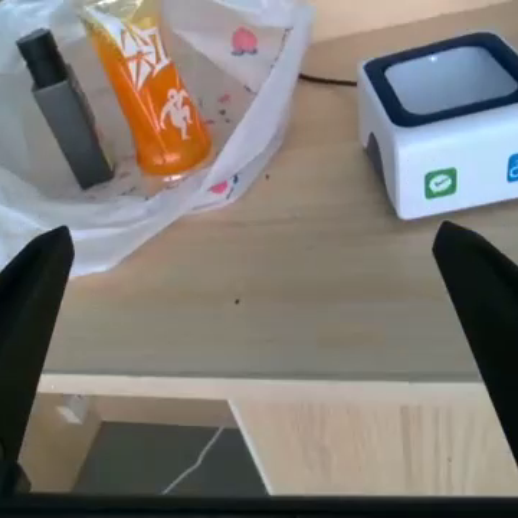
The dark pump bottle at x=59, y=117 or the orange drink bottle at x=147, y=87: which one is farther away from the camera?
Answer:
The dark pump bottle.
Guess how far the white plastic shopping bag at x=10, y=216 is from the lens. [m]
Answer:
0.357 m.
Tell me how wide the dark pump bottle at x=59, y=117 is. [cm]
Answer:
3.7 cm.
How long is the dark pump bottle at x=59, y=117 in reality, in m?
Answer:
0.140 m.
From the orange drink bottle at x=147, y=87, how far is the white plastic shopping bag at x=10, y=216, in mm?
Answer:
142 mm.
